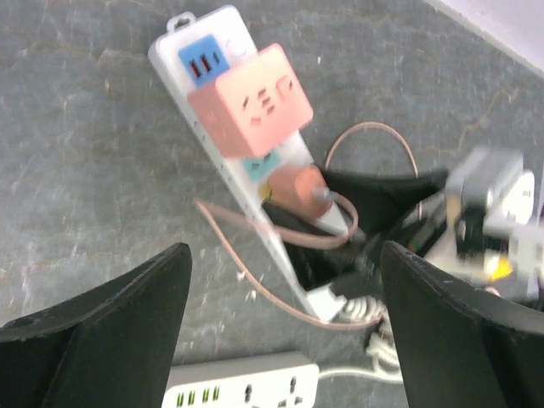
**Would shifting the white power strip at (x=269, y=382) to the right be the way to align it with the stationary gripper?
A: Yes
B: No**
A: Yes

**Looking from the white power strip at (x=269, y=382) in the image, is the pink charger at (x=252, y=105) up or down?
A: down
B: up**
B: up

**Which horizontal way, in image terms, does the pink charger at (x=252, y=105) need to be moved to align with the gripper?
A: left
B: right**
B: right

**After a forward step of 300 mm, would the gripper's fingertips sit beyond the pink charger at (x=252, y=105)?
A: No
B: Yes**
B: Yes

